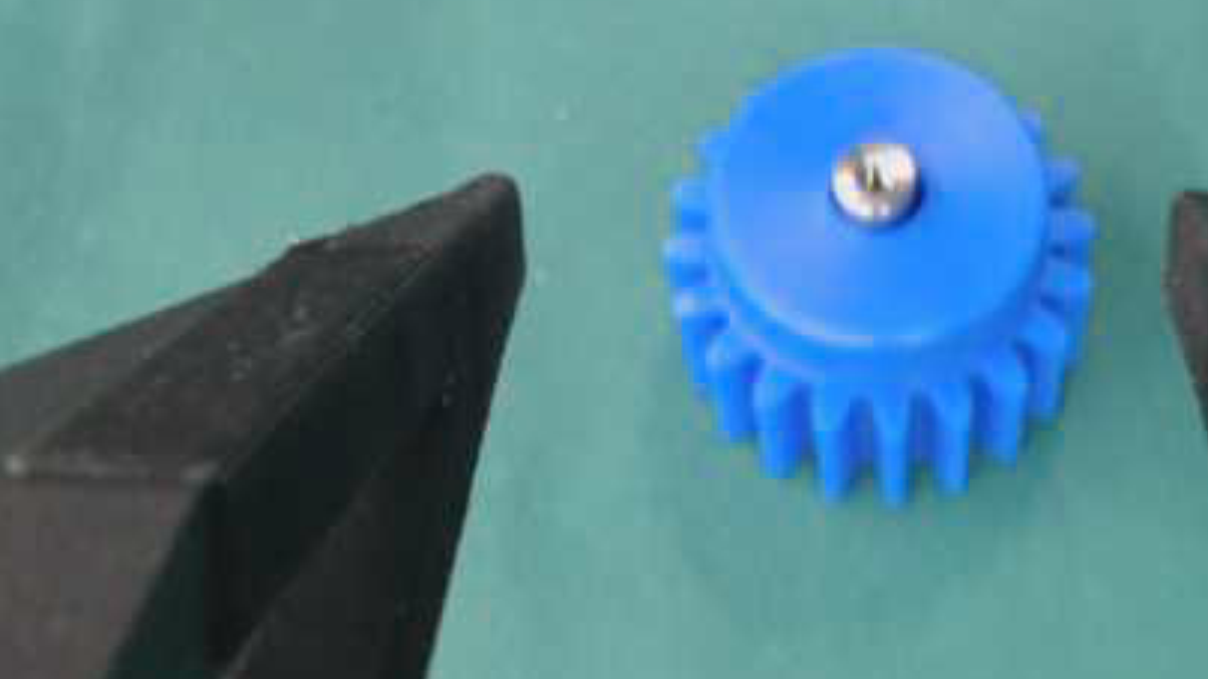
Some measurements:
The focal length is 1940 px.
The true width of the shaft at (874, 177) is 1.2 cm.
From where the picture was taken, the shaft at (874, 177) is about 27.8 cm away.
